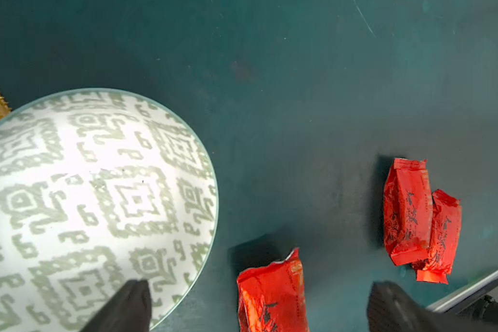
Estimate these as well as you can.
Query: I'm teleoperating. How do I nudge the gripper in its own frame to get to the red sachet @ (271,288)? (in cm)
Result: right 0.7, down 12.7, forward 9.9
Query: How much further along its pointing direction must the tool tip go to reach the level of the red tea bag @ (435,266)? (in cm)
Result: 18.3
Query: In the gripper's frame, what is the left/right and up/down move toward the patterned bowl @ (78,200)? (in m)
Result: left 0.103, down 0.033
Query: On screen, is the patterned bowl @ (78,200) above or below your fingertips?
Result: Above.
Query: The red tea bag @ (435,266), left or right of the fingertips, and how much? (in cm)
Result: right 18.9
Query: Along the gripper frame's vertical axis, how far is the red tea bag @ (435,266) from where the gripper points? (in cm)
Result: down 20.5
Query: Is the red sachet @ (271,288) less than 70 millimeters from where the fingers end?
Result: No.
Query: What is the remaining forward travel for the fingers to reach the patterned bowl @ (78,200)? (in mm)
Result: 82
